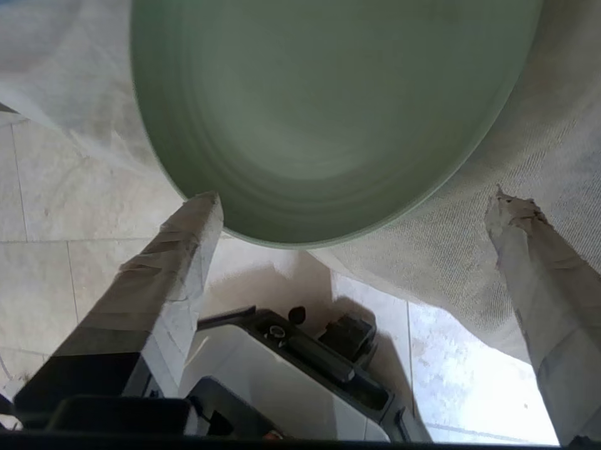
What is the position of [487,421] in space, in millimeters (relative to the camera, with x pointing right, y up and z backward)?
(294, -309, -613)

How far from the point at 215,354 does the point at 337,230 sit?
451mm

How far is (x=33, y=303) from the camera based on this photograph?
4.045 feet

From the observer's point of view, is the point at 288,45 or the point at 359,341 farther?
the point at 359,341

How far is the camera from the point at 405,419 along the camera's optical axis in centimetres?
48.8

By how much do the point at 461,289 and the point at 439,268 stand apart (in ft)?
0.043

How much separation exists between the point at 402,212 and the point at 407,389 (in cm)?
61.9

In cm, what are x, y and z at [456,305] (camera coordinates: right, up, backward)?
(6.9, -3.5, -17.4)

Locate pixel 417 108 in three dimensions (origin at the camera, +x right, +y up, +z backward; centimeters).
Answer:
(4.5, 4.5, -15.2)

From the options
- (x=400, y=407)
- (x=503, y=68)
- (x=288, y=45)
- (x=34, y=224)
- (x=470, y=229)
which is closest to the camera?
(x=503, y=68)

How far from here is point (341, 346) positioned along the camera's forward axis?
23.10 inches

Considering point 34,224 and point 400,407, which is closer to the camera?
point 400,407

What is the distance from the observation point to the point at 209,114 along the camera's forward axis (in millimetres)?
213

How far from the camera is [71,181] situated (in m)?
1.074

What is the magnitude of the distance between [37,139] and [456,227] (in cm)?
124.9

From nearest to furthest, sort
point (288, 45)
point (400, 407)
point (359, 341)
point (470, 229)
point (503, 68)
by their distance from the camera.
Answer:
point (503, 68)
point (470, 229)
point (288, 45)
point (400, 407)
point (359, 341)

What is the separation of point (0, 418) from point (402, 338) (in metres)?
0.548

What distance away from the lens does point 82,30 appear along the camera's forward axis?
10.20 inches

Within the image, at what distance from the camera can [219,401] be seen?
0.572m

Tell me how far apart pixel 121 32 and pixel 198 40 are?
6.5cm

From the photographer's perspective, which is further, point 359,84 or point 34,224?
point 34,224

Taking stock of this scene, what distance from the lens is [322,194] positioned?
0.180 meters

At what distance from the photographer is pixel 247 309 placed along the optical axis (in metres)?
0.566
